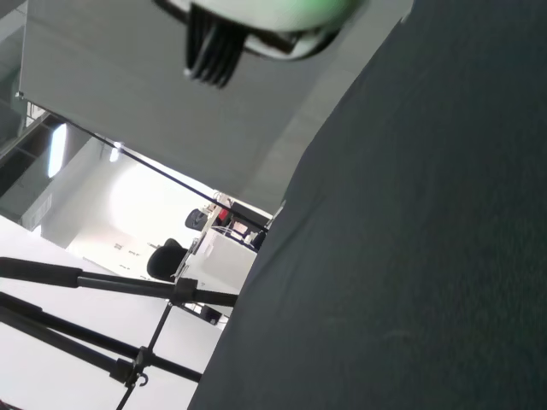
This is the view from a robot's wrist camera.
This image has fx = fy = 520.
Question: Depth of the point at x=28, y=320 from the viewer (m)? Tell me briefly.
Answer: Around 0.948 m.

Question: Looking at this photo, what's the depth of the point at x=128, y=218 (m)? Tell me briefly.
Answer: 8.038 m from the camera.

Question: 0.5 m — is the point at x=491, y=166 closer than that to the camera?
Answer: Yes.

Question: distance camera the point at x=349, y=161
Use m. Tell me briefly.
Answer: The camera is 0.540 m from the point at x=349, y=161.

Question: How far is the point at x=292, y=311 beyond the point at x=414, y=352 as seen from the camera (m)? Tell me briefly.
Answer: 0.215 m more distance.

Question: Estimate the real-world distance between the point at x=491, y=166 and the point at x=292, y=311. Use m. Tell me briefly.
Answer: About 0.234 m apart.

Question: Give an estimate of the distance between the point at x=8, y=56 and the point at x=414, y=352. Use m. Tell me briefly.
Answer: That's roughly 6.924 m.

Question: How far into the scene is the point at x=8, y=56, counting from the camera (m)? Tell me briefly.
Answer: Roughly 6.109 m.

